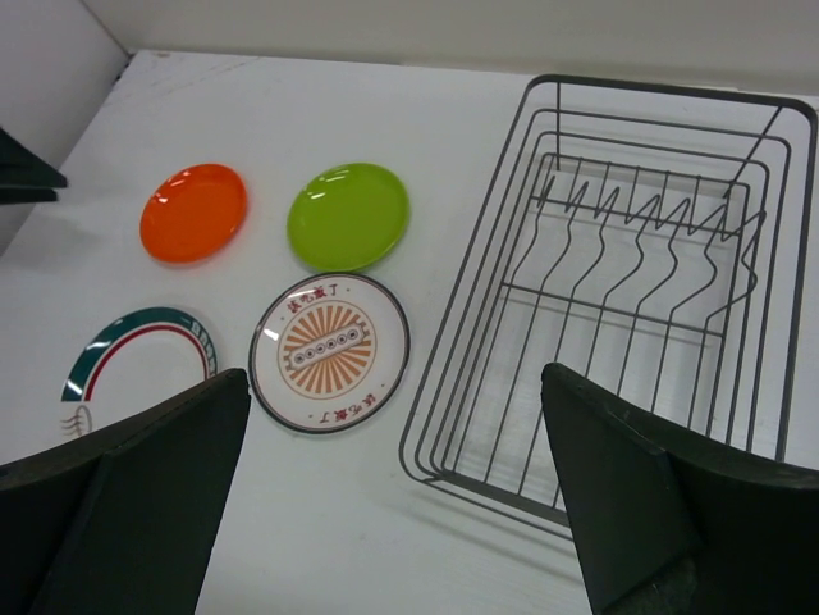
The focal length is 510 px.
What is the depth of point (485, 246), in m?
0.557
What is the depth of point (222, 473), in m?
0.127
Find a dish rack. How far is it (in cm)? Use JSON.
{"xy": [635, 256], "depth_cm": 51.7}
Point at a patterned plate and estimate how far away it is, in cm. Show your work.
Location: (330, 342)
Opposite edges: (250, 353), (407, 353)
Size in the image = 407 - 250 = 157 px
Real size ≈ 17.4 cm
Distance from the camera = focal length × real size / size in the image = 510 × 17.4 / 157 = 56.5 cm
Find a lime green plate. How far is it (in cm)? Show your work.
Location: (348, 218)
Opposite edges: (288, 217), (407, 217)
Size in the image = 407 - 288 = 119 px
Real size ≈ 14.9 cm
Distance from the camera = focal length × real size / size in the image = 510 × 14.9 / 119 = 63.9 cm
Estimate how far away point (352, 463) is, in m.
0.493
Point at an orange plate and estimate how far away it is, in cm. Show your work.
Location: (195, 212)
Opposite edges: (152, 256), (234, 173)
Size in the image = √((234 - 152)² + (256 - 173)²) = 117 px
Real size ≈ 15.0 cm
Distance from the camera = focal length × real size / size in the image = 510 × 15.0 / 117 = 65.4 cm
